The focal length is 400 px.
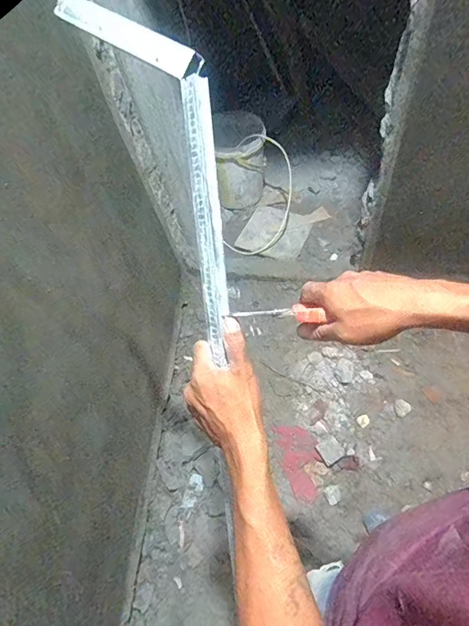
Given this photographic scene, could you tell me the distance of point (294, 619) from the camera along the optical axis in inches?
12.39

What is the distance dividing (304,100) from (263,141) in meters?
0.42

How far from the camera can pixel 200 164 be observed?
400mm

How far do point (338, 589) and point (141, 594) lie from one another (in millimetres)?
966

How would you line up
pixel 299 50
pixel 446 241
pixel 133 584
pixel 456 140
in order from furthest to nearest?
pixel 299 50
pixel 446 241
pixel 133 584
pixel 456 140

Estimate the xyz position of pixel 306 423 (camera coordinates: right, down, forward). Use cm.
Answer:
(26.4, 40.8, 143.4)

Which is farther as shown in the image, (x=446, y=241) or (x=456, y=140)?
(x=446, y=241)

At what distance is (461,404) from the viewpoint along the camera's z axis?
1434 millimetres

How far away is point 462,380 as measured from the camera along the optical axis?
4.801 feet

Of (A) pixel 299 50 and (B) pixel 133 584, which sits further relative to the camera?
(A) pixel 299 50

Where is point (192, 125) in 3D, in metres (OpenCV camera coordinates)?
(-0.040, -0.183, 0.395)

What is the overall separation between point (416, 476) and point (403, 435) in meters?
0.14

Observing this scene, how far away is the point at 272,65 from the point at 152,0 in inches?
25.45

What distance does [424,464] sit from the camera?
1.33m

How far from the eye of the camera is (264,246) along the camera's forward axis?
6.904ft

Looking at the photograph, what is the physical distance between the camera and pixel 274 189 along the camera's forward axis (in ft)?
7.34

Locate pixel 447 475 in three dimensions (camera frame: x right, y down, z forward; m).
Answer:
(0.719, 0.550, 1.300)

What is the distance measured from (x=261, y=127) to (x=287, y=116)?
36.0cm

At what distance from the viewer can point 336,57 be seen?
196.8cm

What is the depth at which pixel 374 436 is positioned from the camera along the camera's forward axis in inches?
54.89

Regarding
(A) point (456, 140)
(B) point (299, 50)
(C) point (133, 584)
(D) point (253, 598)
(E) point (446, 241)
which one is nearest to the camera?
(D) point (253, 598)

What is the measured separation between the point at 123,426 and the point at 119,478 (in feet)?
0.54
